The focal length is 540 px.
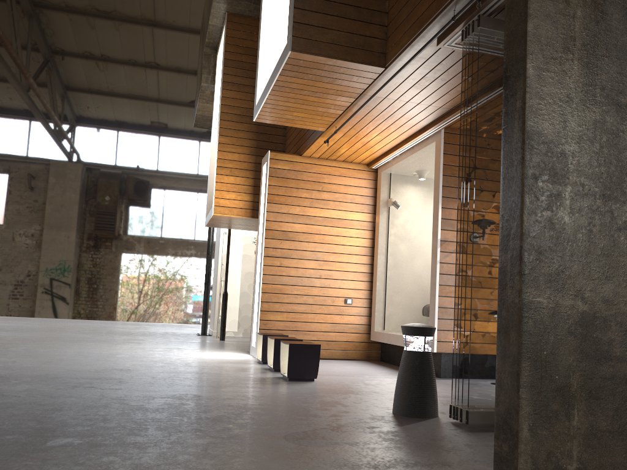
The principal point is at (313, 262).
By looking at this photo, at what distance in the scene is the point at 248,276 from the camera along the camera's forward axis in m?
12.4

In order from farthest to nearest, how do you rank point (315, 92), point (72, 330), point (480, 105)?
point (72, 330) > point (315, 92) > point (480, 105)

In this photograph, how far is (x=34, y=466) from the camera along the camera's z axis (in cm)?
244

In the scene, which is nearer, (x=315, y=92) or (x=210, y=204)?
(x=315, y=92)

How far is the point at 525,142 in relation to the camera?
2066 millimetres

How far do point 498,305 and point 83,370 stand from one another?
474 centimetres

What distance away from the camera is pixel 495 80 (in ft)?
13.1

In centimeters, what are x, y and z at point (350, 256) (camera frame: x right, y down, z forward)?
(57, -9, 837)

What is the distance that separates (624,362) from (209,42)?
10043 millimetres

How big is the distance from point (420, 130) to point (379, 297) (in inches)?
104

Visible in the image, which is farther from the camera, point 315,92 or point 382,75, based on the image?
point 315,92

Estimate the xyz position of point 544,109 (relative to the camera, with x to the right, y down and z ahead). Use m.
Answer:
(0.89, -0.59, 2.10)

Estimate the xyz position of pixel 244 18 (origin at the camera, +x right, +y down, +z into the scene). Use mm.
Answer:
(-1202, -4212, 9379)

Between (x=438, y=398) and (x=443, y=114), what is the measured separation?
10.6 feet

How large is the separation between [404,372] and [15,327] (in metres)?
10.6

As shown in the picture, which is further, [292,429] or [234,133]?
[234,133]

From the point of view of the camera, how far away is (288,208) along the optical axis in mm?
8155

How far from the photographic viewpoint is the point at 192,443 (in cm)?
296

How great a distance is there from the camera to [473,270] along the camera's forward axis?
3849 mm

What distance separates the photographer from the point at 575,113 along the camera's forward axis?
7.01 ft

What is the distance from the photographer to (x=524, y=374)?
1995mm

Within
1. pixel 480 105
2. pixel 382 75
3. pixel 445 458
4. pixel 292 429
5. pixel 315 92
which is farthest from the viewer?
pixel 315 92

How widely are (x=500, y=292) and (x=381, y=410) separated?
2.35 metres
